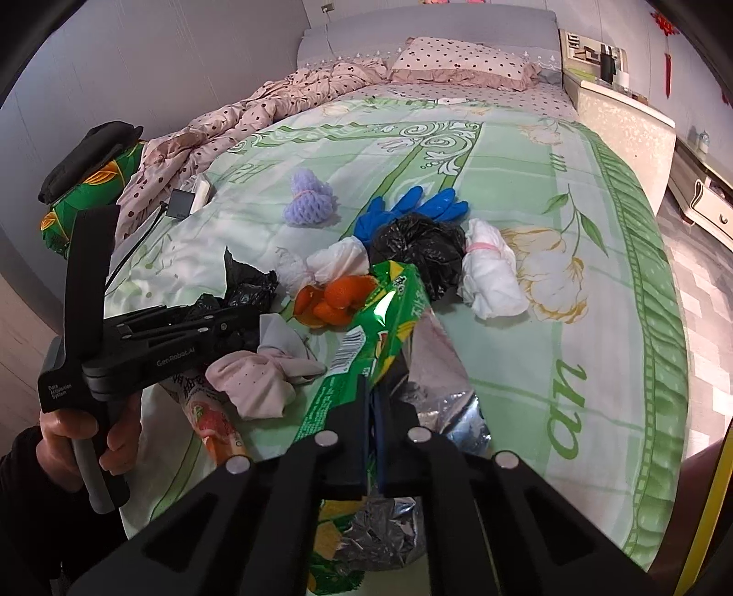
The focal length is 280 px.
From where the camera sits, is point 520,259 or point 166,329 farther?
point 520,259

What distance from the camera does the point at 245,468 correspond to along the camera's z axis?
6.4 cm

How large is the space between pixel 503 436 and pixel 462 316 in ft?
0.304

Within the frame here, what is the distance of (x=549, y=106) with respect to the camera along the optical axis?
64.3 centimetres

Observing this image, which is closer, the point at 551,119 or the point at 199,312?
the point at 199,312

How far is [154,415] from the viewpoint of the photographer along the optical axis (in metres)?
0.193

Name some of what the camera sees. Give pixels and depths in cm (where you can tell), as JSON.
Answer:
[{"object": "green snack wrapper", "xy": [390, 321], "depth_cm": 13.3}, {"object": "strawberry-print wrapper", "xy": [216, 427], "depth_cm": 14.4}, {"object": "pink cloth", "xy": [261, 381], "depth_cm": 15.6}, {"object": "nightstand", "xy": [623, 119]}]

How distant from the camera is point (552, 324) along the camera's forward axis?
170mm

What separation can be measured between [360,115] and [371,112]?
1.41 inches

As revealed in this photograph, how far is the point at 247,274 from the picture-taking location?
0.248 meters

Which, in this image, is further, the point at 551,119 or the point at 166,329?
the point at 551,119

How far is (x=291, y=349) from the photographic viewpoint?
19.5 cm

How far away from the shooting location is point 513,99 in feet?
2.437

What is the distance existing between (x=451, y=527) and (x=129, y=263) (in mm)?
615

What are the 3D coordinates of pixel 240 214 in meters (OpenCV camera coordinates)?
(-0.201, -0.156, 0.397)

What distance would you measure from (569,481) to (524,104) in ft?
3.646

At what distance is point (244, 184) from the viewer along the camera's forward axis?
47.5 centimetres

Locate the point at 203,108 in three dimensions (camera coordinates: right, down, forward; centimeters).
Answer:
(-107.0, -134.2, 124.7)
